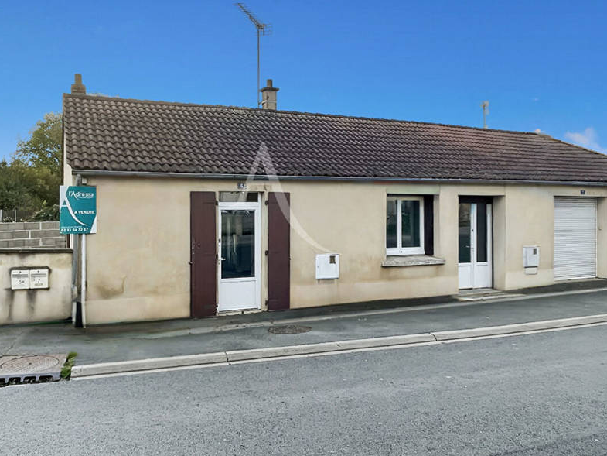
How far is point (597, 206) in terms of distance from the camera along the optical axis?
573 inches

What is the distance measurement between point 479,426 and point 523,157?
11.2m

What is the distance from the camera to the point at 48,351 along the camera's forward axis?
773 cm

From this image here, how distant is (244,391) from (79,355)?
2.88 m

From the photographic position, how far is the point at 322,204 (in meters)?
11.2

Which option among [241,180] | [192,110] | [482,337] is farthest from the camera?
[192,110]

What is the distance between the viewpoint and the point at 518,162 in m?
14.2

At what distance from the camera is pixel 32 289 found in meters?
9.43

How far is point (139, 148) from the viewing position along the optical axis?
10203 millimetres

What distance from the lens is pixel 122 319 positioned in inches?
381

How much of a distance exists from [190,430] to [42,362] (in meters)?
3.36

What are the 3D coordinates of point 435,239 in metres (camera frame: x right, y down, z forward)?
(3.03, 0.25, 12.45)

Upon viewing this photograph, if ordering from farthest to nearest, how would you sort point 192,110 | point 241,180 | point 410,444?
point 192,110 → point 241,180 → point 410,444

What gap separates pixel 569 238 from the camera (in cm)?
1426

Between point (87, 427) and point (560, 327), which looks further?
point (560, 327)

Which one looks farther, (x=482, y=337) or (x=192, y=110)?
(x=192, y=110)

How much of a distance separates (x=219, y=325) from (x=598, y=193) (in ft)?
35.0

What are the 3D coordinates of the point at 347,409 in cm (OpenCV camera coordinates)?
(43, 179, 543)

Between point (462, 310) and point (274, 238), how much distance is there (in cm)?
400

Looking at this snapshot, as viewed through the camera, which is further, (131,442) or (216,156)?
(216,156)

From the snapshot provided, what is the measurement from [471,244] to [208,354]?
7946mm

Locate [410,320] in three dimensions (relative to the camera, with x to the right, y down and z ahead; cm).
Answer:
(194, 167, 988)

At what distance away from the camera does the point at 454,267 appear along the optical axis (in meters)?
12.6
